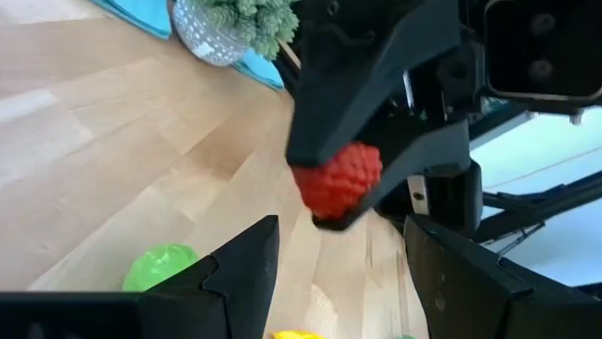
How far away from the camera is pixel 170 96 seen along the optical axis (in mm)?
316

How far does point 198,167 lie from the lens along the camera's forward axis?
0.981 feet

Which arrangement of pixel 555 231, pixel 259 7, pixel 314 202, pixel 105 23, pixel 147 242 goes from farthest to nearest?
pixel 555 231
pixel 259 7
pixel 105 23
pixel 147 242
pixel 314 202

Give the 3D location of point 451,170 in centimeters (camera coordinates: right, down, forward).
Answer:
(7.3, 0.1, 15.4)

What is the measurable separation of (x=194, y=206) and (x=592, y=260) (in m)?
3.270

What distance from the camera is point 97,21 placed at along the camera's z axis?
288mm

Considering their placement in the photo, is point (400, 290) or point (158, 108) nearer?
point (158, 108)

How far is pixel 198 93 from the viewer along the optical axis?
14.01 inches

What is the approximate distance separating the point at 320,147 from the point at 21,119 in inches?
8.16

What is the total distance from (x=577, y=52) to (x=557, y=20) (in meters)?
0.015

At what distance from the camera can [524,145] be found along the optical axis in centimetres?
260.6

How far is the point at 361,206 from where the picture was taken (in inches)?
4.05

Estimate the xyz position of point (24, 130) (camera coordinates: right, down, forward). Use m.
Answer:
(-0.169, -0.024, 0.196)

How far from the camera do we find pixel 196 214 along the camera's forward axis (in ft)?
0.880

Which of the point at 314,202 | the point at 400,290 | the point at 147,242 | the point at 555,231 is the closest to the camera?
the point at 314,202

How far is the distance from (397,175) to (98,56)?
0.893 feet

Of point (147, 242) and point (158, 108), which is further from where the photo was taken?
point (158, 108)

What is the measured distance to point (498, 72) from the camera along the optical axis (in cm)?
14.6

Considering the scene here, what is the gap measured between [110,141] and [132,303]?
240mm

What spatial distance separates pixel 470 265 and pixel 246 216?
0.871 ft

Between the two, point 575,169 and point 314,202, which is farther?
point 575,169

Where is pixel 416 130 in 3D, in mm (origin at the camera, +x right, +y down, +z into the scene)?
(50, -17, 137)

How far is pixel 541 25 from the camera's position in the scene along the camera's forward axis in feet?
0.428
